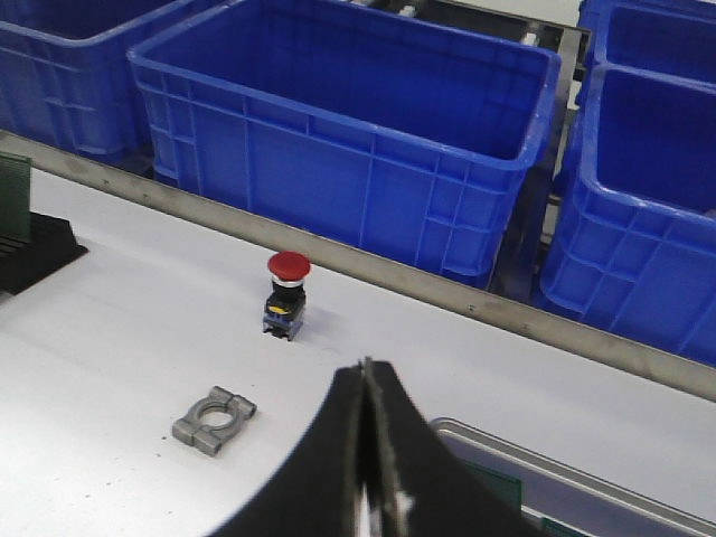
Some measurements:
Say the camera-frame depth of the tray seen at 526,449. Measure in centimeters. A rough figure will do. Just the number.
44

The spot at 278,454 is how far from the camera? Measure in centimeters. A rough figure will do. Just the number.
41

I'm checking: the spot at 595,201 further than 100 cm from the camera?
No

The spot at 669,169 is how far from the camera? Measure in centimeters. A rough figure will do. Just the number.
74

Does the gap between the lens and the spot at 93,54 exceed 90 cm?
No

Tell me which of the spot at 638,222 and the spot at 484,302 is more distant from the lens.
spot at 484,302

